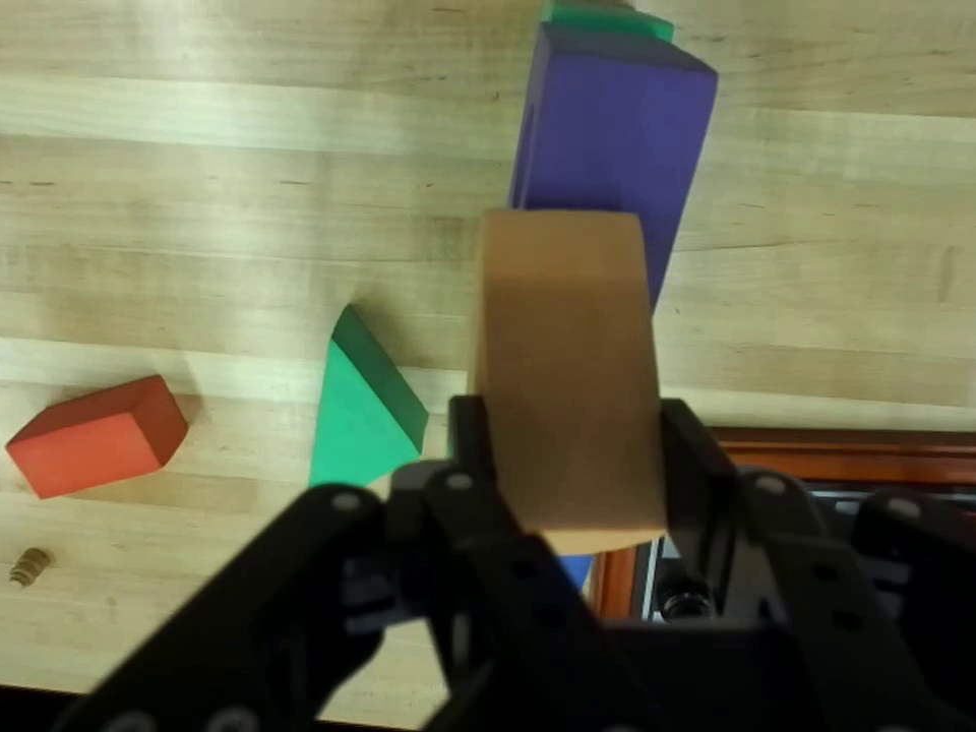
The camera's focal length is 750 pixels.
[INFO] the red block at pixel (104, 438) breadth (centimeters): 5
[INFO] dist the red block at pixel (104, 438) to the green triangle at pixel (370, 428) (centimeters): 13
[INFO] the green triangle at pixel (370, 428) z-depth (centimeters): 35
